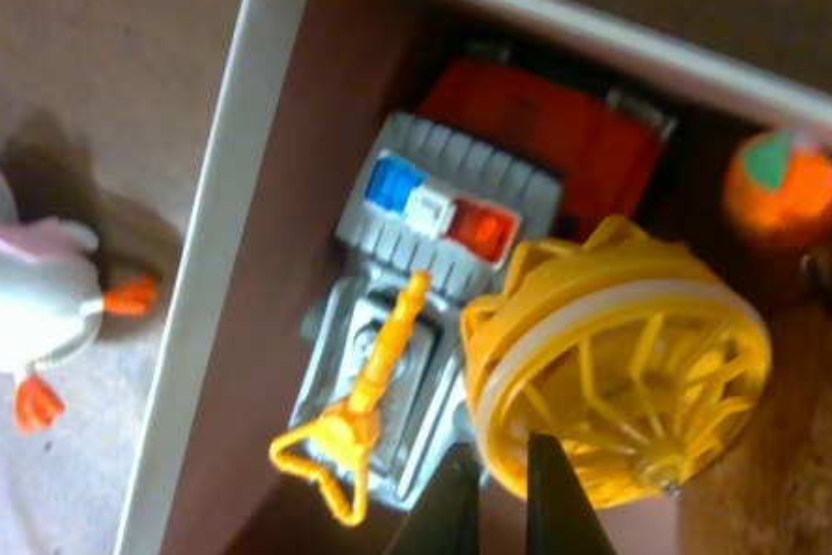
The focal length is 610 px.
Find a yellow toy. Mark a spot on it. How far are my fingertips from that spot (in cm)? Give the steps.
Where the fingertips would meet: pixel (483, 474), depth ≈ 9.5 cm
Yellow toy: pixel (616, 344), depth ≈ 10.2 cm
Forward = object depth - fingertip depth = 10.2 - 9.5 = 0.7 cm
Right of the fingertips ≈ 2.2 cm
Down from the fingertips ≈ -1.9 cm
Total distance = √(forward² + right² + down²) = √(0.7² + 2.2² + (-1.9)²) = 3.0 cm
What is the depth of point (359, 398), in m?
0.116
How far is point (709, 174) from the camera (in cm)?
15.8
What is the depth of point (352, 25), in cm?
11.8
